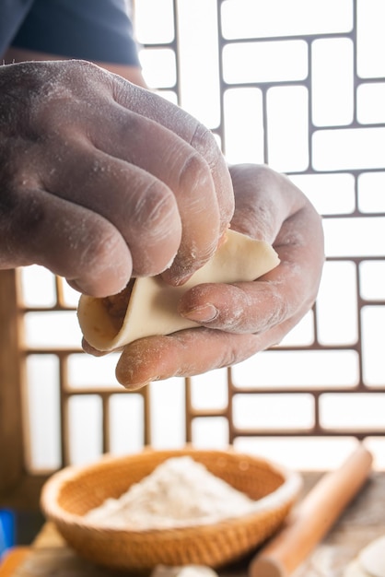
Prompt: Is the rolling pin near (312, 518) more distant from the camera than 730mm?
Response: Yes.

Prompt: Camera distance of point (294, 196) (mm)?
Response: 817

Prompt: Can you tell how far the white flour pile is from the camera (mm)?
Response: 1035

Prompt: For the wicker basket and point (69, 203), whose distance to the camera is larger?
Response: wicker basket

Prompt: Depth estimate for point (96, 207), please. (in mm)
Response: 585

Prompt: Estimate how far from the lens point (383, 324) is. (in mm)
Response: 1362

